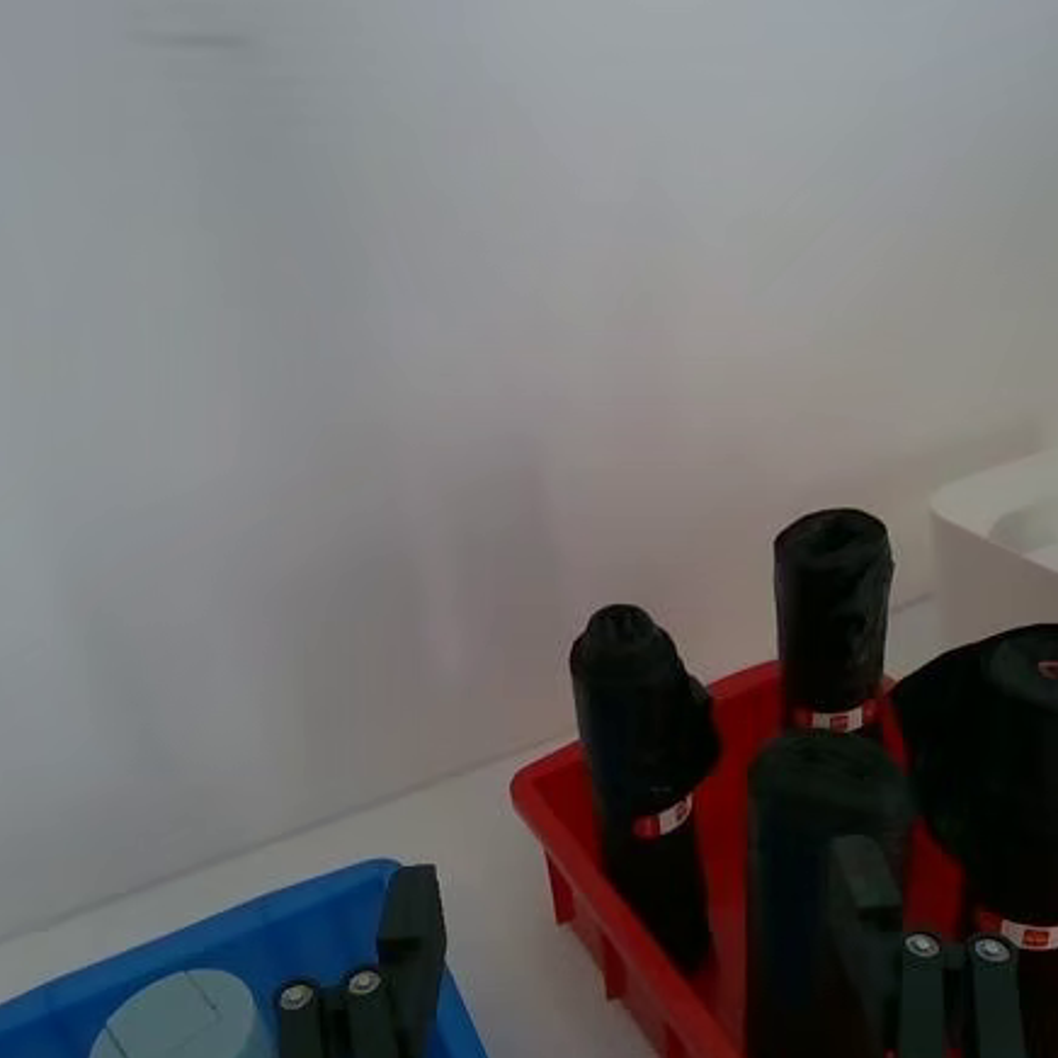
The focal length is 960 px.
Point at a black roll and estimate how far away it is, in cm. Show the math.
Pixel: (644, 714)
Edges: (597, 798), (702, 778)
Apparent span = sqrt((702 - 597)^2 + (798 - 778)^2) = 107 px
Real span ≈ 3.7 cm
Depth = focal length * real span / apparent span = 960 * 3.7 / 107 = 33.2 cm
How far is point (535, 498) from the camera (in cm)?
46.8
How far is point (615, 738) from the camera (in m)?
0.318
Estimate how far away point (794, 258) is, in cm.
48.2
